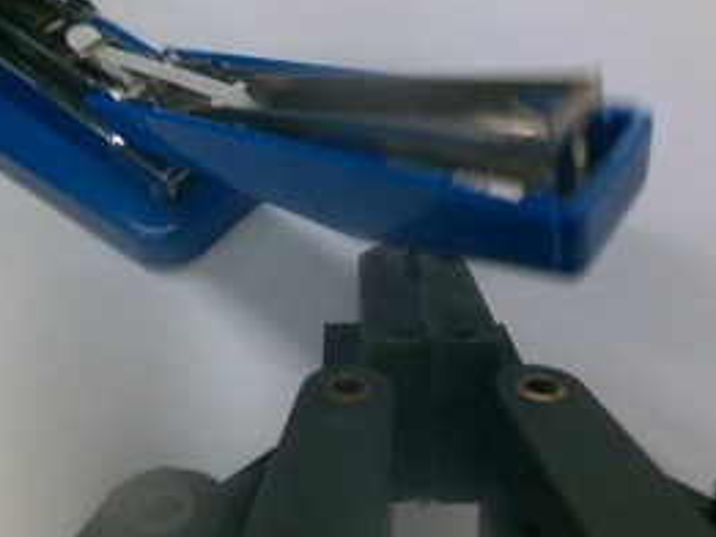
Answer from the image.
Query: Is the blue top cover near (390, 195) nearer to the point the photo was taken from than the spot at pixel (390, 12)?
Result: Yes
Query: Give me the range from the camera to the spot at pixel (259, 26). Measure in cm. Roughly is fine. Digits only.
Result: 20
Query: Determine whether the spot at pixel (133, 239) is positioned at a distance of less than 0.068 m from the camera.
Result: No
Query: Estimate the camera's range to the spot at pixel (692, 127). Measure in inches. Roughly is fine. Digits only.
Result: 7
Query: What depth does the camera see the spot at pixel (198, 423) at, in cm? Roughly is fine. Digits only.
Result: 12
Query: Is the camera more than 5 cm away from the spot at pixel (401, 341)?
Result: Yes
